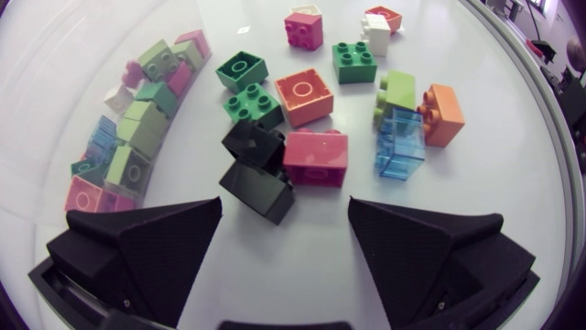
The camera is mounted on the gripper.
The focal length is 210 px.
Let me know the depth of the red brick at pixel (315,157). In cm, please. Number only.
10.0

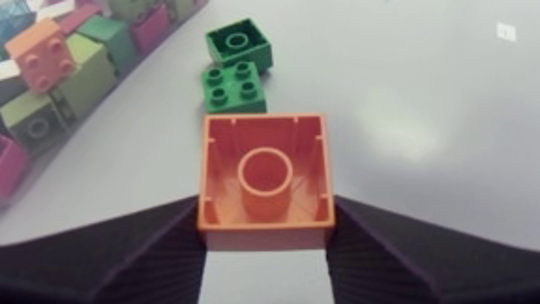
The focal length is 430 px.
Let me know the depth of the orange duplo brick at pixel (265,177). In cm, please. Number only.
10.4

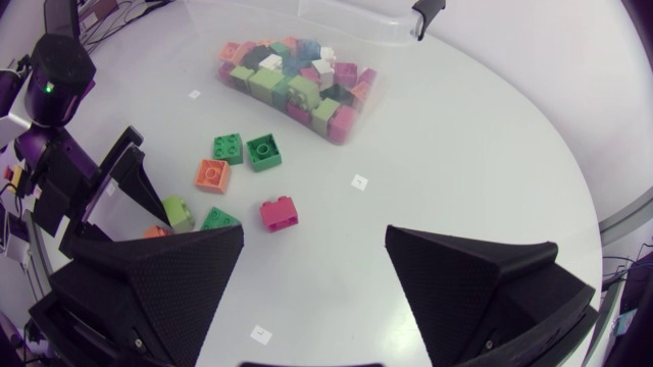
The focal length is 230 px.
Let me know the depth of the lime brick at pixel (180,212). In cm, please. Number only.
20.3

